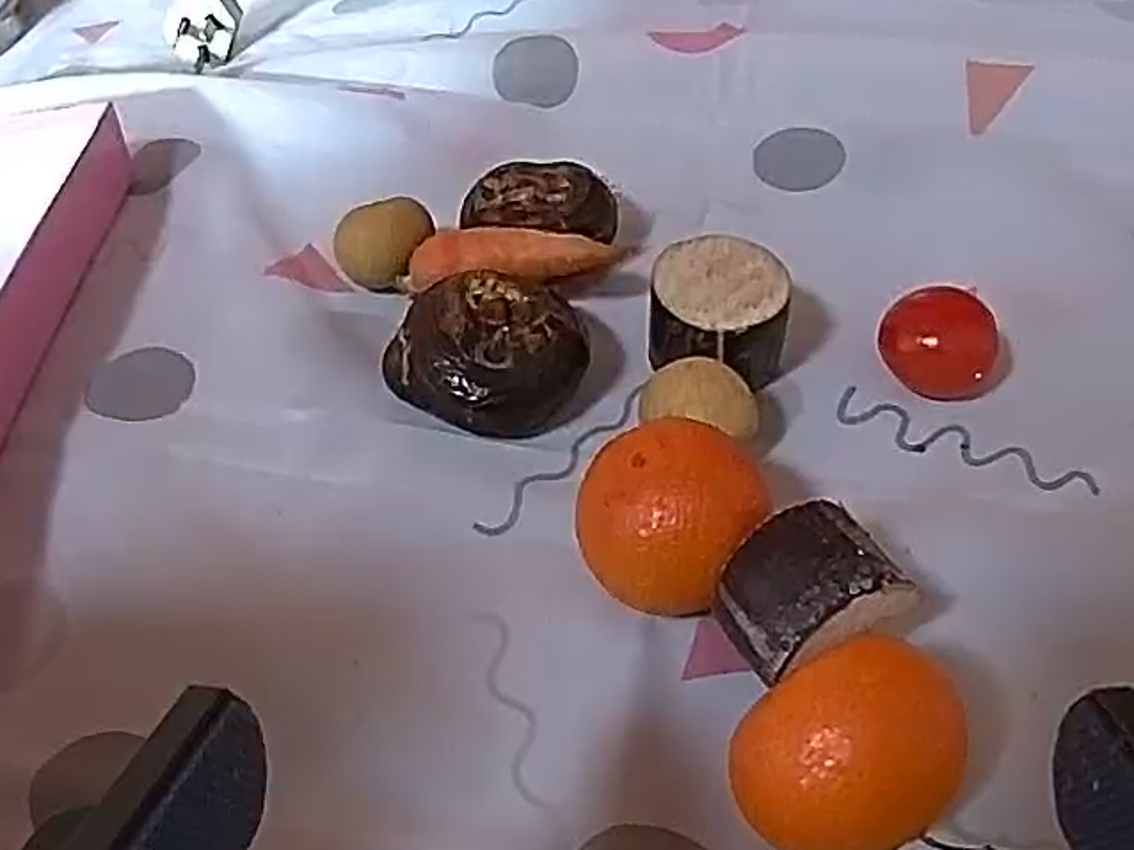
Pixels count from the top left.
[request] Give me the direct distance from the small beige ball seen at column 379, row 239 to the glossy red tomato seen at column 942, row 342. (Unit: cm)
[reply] 15.1 cm
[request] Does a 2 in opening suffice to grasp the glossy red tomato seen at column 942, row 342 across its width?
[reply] yes
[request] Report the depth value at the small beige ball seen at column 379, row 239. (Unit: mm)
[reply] 289 mm
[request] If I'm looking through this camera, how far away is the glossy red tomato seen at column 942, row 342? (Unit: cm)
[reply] 26.4 cm
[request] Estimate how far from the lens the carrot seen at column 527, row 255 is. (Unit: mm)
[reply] 281 mm
